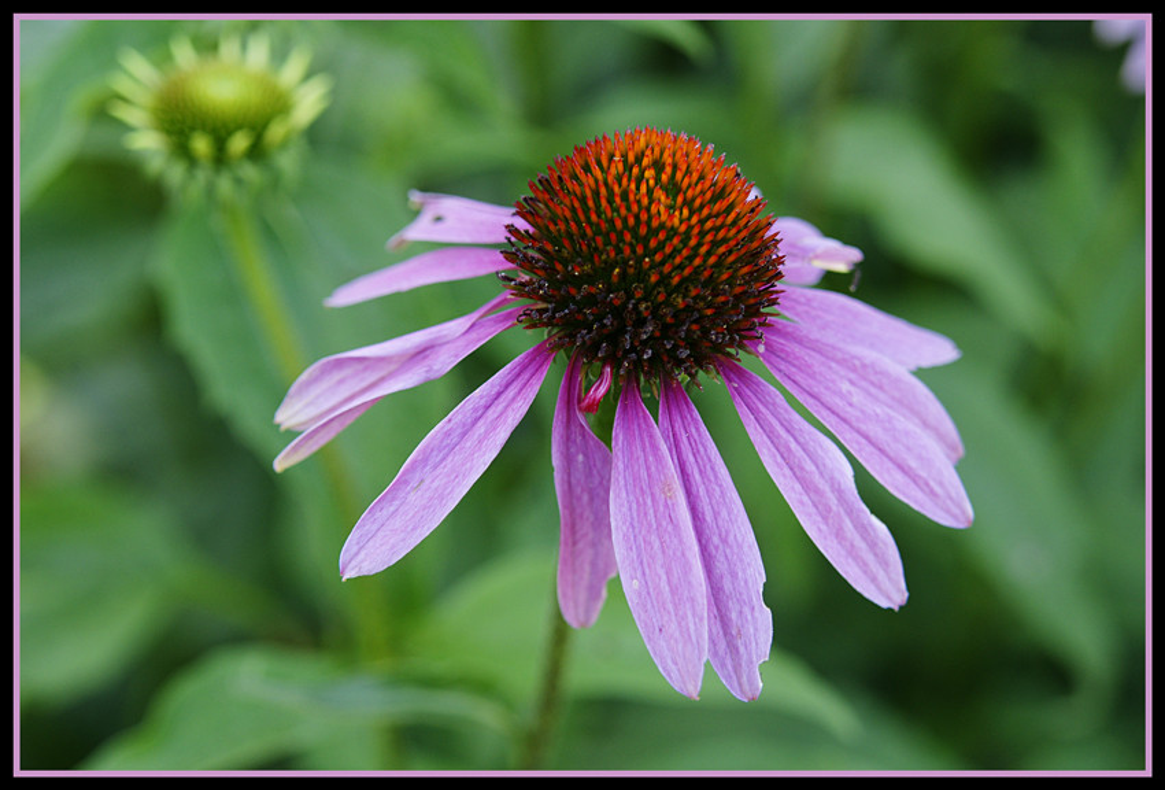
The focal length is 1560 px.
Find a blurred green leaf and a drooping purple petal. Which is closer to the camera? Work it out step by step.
Blurred green leaf: pixel (278, 711), depth ≈ 25.5 cm
Drooping purple petal: pixel (720, 549), depth ≈ 19.0 cm
Compare the depths: 19.0 < 25.5
Answer: drooping purple petal
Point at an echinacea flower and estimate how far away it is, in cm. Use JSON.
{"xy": [654, 332], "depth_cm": 20.0}
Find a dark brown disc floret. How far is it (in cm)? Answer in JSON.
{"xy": [646, 255], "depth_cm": 20.3}
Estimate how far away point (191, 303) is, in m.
0.254
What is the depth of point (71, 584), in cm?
32.4
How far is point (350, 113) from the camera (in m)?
0.351
